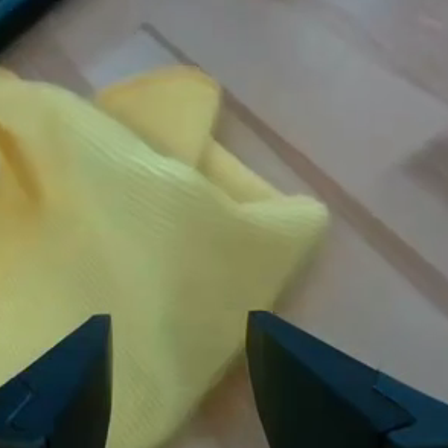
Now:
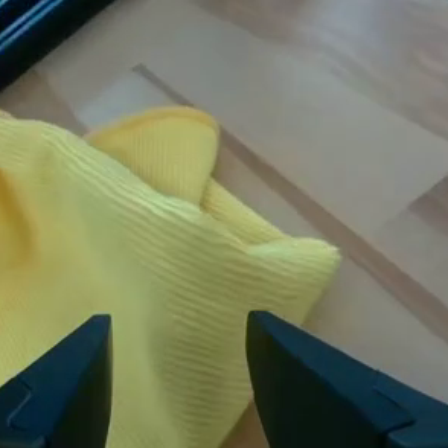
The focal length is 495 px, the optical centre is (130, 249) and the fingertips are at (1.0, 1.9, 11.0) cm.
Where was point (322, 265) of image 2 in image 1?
[310, 222]
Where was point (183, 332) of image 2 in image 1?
[181, 285]
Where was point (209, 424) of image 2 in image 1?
[204, 365]
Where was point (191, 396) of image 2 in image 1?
[189, 342]
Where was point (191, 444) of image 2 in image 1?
[188, 383]
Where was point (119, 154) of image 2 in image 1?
[123, 115]
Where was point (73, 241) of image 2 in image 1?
[81, 199]
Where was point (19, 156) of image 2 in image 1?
[28, 120]
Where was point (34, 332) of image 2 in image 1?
[45, 285]
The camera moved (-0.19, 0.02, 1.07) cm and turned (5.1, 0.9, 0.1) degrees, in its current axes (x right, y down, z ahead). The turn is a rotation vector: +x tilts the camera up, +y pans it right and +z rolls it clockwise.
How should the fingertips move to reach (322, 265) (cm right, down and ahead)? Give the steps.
Match in image 1: (310, 222)
Lens distortion: small
With the camera's turn undone = (310, 222) rotated by (-5.1, -0.9, -0.1) degrees = (301, 266)
Parallax in x = 301 - 322 = -21 px
Pixels from centre = 301 - 130 = 171 px
Depth = (focal length * move right - pixels from centre * move ahead) / parallax = (495 * (-0.19) - 171 * 1.07) / (-21) = (-94.05 - 182.97) / (-21) = -277.02 / (-21) = 13.2 cm
Right of the camera = (x - centre x) * depth / focal length = (322 - 130) * 13.2 / 495 = 5.1 cm
Down from the camera = (y - centre y) * depth / focal length = (265 - 249) * 13.2 / 495 = 0.4 cm
Offset = (right, down, depth) - fingertips = (5.1, 0.4, 13.2) - (1.0, 1.9, 11.0) = (4.1, -1.5, 2.2) cm
Between the fingers? no
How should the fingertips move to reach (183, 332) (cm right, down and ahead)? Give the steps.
Match in image 1: (181, 285)
Lens distortion: small, but the point shifts too little to triangulate reliably
Depth: about 12.8 cm
Right of the camera = (x - centre x) * depth / focal length = (183 - 130) * 12.8 / 495 = 1.4 cm
Down from the camera = (y - centre y) * depth / focal length = (332 - 249) * 12.8 / 495 = 2.1 cm
Offset = (right, down, depth) - fingertips = (1.4, 2.1, 12.8) - (1.0, 1.9, 11.0) = (0.4, 0.2, 1.8) cm
Between the fingers? no
